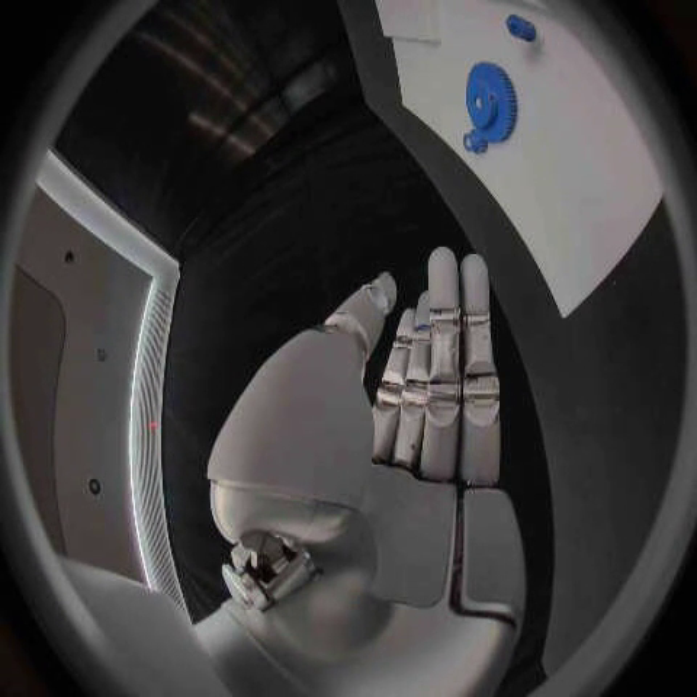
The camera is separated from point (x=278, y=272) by 826 mm.
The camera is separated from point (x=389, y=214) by 663 mm.
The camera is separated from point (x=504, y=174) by 125 mm.
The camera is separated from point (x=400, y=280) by 600 mm.
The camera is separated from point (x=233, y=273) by 978 mm.
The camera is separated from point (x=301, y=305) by 741 mm.
